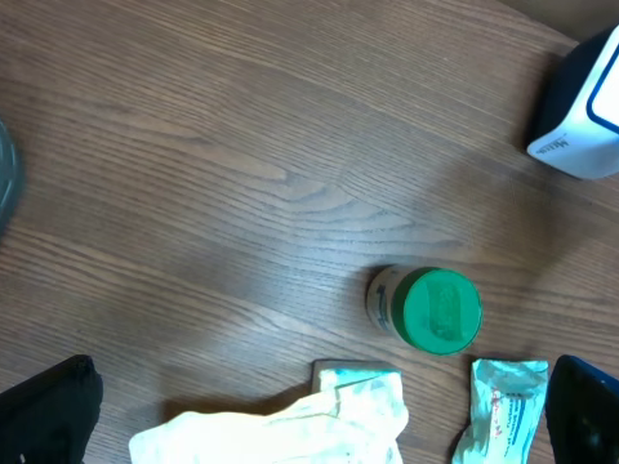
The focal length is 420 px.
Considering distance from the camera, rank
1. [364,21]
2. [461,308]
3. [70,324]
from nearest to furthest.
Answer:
[461,308]
[70,324]
[364,21]

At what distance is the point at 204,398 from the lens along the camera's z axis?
358 mm

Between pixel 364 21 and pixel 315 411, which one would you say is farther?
pixel 364 21

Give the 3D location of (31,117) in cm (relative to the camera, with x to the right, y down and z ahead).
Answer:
(-23.0, -9.5, 34.2)

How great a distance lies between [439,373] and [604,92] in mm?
295

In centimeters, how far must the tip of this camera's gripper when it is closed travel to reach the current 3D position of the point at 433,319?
23.8

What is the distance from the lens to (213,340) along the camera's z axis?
36.2 cm

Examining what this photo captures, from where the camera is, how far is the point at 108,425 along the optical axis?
342 mm

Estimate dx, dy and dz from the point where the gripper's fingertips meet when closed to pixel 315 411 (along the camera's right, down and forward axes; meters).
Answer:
(0.007, 0.115, 0.251)

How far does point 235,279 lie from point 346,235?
0.357 feet

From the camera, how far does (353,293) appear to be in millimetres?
389

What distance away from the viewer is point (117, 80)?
357 millimetres

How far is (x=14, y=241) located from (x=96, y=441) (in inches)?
6.95

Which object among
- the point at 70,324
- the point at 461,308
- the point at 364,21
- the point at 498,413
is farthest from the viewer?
the point at 364,21

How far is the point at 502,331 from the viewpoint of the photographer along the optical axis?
41.7 cm

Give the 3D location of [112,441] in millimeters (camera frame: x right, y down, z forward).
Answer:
(-163, 174, 342)

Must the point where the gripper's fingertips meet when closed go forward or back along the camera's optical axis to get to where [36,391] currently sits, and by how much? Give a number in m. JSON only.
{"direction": "back", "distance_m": 0.020}

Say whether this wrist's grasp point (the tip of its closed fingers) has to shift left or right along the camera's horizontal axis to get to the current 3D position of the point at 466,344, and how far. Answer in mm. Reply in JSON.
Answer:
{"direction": "right", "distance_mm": 120}

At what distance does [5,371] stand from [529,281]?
480 millimetres

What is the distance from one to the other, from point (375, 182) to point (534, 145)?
166mm

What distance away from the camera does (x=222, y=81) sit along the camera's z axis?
1.231 ft

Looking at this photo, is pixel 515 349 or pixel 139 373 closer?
pixel 139 373

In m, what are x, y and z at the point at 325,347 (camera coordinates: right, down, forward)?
(0.015, 0.105, 0.381)

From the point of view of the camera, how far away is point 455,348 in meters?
0.315

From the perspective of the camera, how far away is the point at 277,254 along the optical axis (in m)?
0.377

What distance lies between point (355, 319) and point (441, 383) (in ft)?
0.354

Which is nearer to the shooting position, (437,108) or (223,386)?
(223,386)
